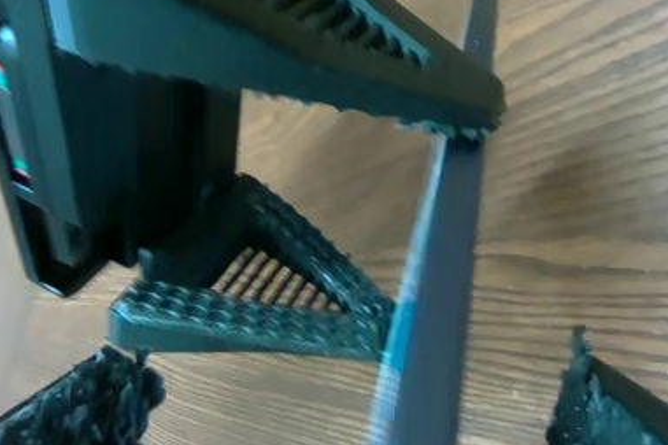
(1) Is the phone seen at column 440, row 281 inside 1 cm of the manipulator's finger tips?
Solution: No
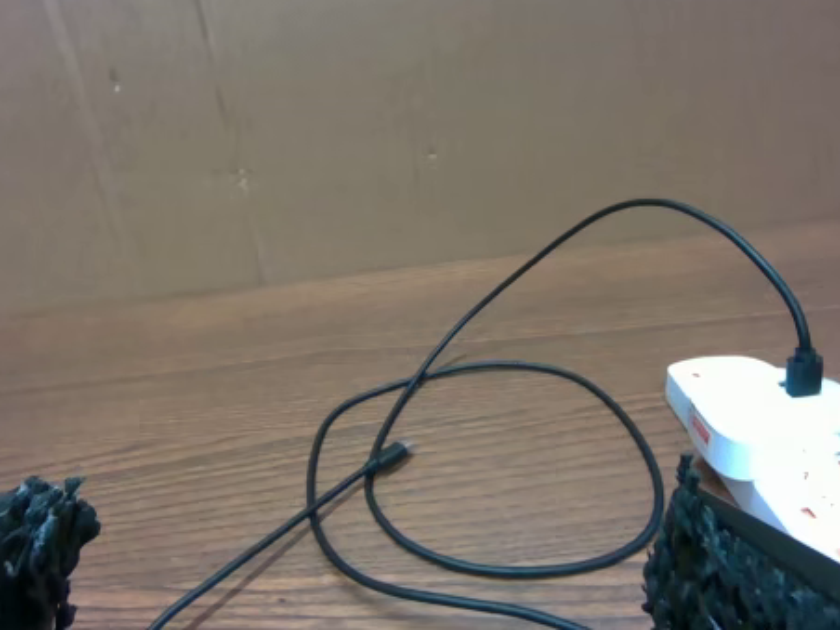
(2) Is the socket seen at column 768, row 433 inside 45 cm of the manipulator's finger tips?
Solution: Yes
